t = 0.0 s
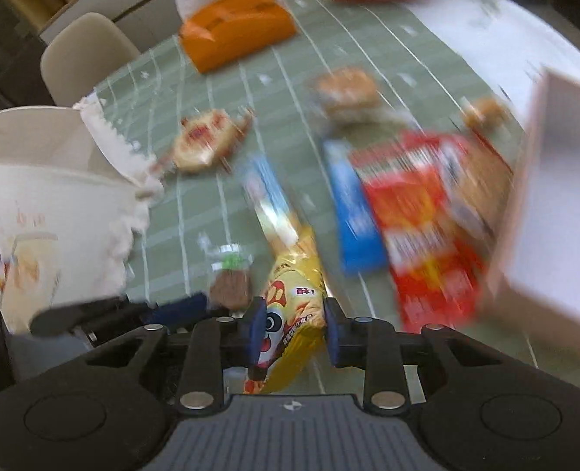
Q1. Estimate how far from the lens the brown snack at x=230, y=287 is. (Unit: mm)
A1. Around 258 mm

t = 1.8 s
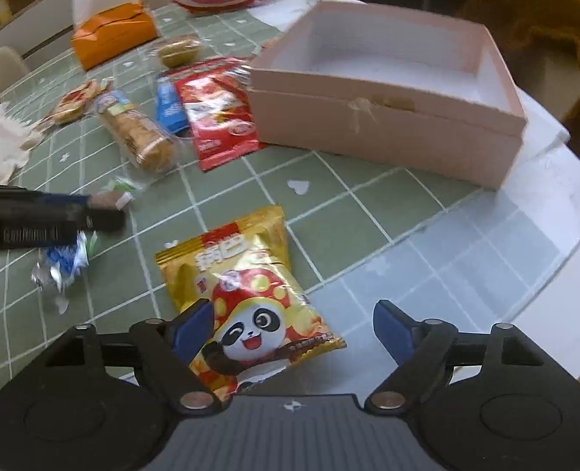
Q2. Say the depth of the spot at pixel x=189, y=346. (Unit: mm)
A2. Around 102 mm

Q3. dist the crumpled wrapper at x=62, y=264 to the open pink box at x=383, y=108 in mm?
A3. Around 249 mm

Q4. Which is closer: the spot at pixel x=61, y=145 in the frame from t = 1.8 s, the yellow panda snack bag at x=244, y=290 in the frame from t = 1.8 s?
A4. The yellow panda snack bag at x=244, y=290 in the frame from t = 1.8 s

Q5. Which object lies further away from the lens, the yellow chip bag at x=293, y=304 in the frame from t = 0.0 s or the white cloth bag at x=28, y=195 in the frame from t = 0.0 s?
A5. The white cloth bag

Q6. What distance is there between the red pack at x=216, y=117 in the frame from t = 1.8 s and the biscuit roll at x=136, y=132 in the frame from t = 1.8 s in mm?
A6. Around 72 mm

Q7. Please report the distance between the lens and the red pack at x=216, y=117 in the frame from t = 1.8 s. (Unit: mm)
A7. Around 268 mm

